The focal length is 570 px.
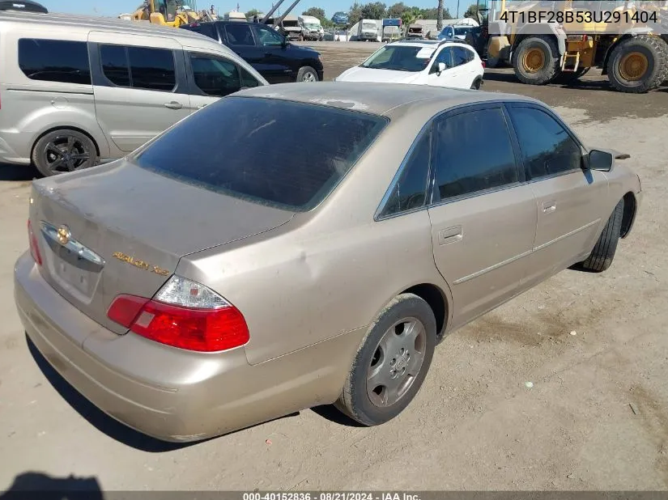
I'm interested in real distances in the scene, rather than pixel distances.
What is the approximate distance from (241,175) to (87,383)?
1.11m

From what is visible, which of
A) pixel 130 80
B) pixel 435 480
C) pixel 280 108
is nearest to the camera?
pixel 435 480

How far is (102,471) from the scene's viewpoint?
2.46 m

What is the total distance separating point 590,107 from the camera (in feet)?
43.6

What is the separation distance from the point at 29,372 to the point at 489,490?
240 cm

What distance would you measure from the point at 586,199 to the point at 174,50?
5.13m

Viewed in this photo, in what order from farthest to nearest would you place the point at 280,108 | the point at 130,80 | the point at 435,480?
the point at 130,80 → the point at 280,108 → the point at 435,480

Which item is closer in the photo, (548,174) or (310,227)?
(310,227)

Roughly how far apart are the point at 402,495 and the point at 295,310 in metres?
0.96

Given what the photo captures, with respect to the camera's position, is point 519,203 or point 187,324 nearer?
point 187,324

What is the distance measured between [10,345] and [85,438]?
104 centimetres

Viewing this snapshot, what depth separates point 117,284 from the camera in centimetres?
216

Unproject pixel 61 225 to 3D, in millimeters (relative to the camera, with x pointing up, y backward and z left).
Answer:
(106, -2439, 1162)

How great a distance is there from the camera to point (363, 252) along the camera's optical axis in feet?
7.92

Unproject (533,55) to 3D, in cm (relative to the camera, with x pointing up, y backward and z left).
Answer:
(563, -1646, -579)

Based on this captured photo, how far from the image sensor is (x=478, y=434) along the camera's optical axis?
9.22 feet

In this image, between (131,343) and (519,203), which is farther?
(519,203)

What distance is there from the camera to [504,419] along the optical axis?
2.93 metres

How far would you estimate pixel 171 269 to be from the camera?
2.01 m

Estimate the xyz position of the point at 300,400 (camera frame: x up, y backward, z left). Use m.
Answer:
(-0.63, -2.38, 0.14)

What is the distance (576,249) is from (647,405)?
1350 millimetres

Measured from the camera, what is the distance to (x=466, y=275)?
3016mm

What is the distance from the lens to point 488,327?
385 cm
